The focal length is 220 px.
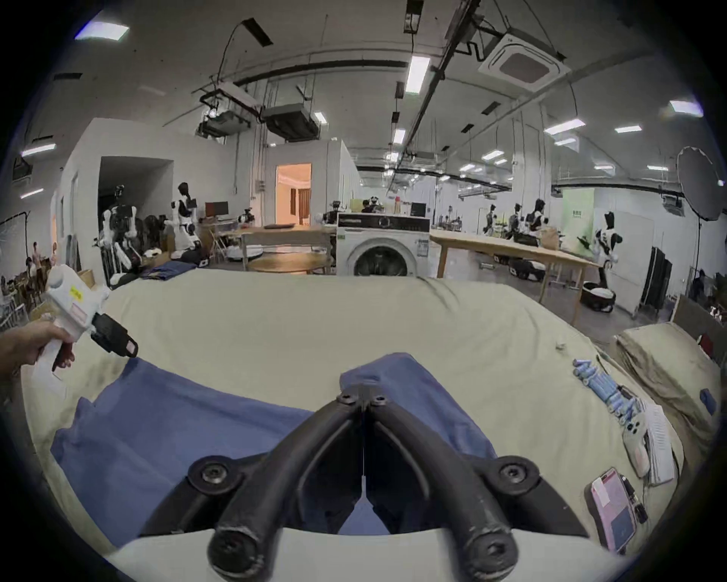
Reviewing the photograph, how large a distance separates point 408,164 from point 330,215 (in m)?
6.607

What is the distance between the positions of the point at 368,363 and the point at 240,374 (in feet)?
0.760

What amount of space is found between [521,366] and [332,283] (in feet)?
2.276

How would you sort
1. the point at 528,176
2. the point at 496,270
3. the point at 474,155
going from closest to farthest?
the point at 496,270, the point at 528,176, the point at 474,155

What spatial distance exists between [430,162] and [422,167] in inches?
16.14

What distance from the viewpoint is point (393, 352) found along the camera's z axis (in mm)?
424

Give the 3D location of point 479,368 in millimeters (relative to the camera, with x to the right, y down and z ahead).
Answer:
(229, 152, 369)

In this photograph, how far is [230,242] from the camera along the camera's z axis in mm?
3615

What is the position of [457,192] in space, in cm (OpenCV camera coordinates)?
(354.6, -372.9, 710.2)

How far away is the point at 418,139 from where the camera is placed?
24.228ft

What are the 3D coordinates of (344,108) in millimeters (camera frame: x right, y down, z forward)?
(-715, -6883, 6205)

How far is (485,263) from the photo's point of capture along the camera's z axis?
13.764 feet

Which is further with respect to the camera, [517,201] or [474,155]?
[474,155]

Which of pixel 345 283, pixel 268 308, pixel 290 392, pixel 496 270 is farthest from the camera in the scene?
pixel 496 270

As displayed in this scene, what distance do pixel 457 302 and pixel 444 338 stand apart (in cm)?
25.9

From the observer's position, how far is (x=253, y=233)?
1416 millimetres

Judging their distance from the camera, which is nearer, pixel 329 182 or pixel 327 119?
pixel 329 182

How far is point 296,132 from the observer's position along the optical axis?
459.5cm

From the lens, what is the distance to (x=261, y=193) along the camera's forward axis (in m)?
5.628

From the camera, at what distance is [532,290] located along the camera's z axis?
2.781 m

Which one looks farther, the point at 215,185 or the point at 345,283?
the point at 215,185

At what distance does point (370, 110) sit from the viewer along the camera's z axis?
6390 mm

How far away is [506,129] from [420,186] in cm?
396.7
